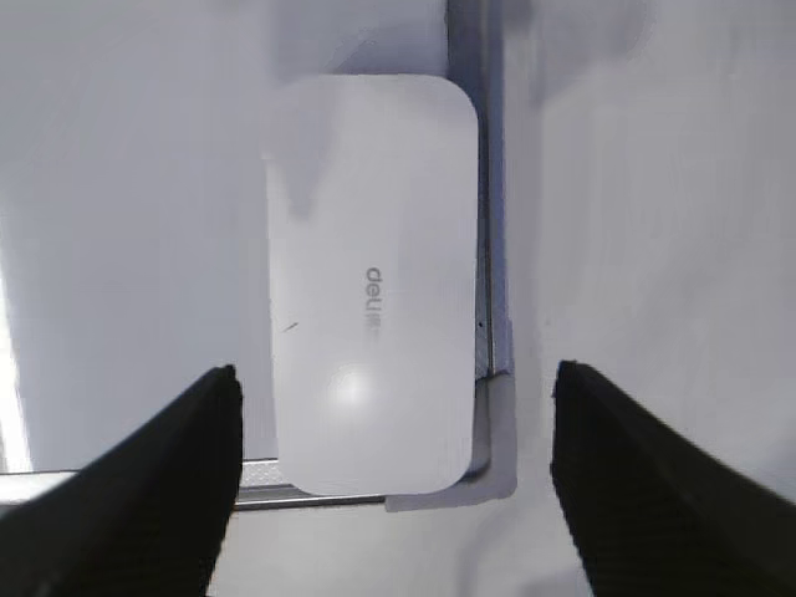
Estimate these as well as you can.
my fingertips and the eraser at 371,320: how far apart? 56 mm
